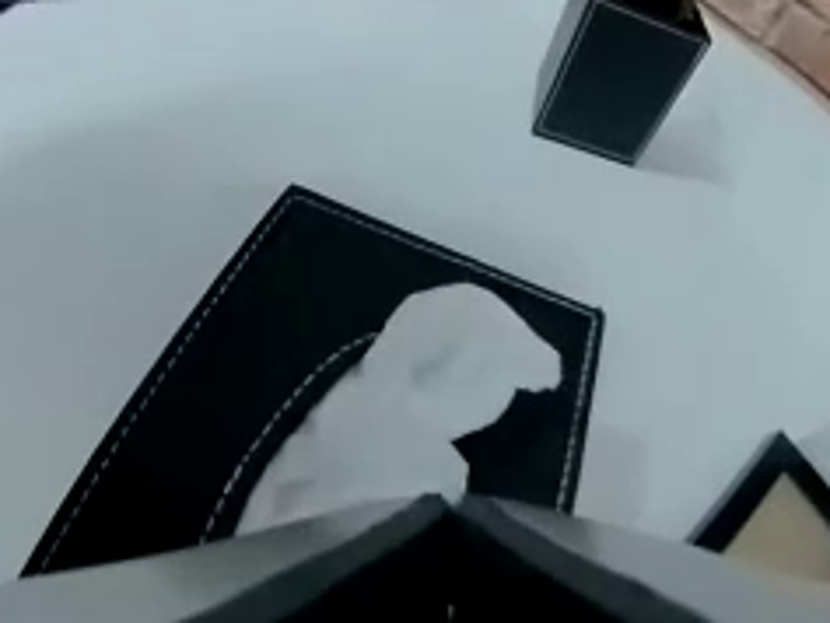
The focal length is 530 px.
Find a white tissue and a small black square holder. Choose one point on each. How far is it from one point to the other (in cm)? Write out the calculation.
White tissue: at (439, 365), depth ~ 14.4 cm
Small black square holder: at (618, 64), depth ~ 33.7 cm
Gap in the image plane ~ 19.1 cm
Depth gap = 33.7 - 14.4 = 19.3 cm
Straight-line distance = sqrt(gap in the image plane**2 + depth gap**2) = sqrt(19.1**2 + 19.3**2) = 27.2 cm
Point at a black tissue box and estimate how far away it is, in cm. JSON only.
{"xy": [180, 393], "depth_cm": 13.0}
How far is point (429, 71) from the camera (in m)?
0.419
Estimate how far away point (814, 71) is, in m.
0.438
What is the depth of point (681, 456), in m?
0.263
